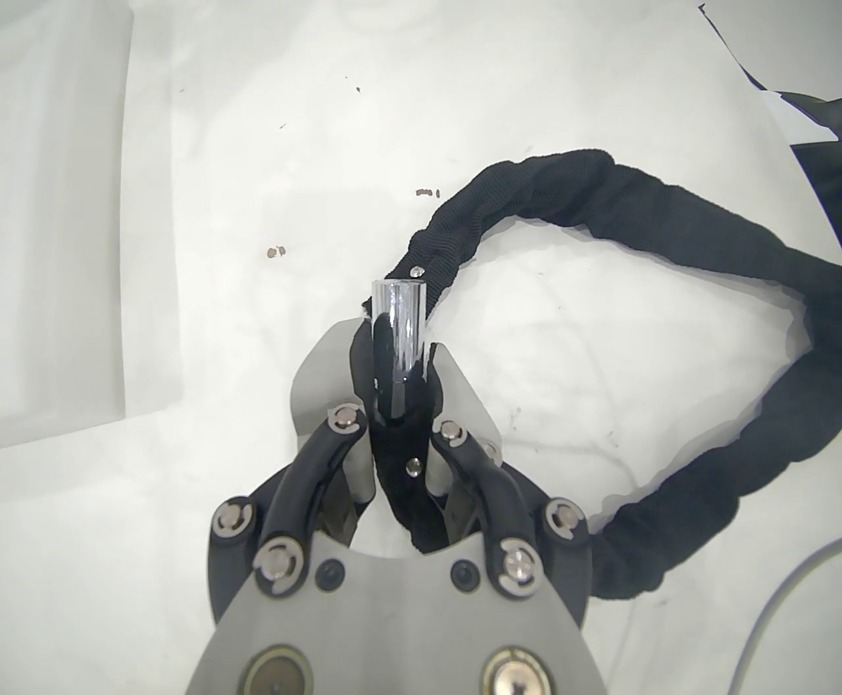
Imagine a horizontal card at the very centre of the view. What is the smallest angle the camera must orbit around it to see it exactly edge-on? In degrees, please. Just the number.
79

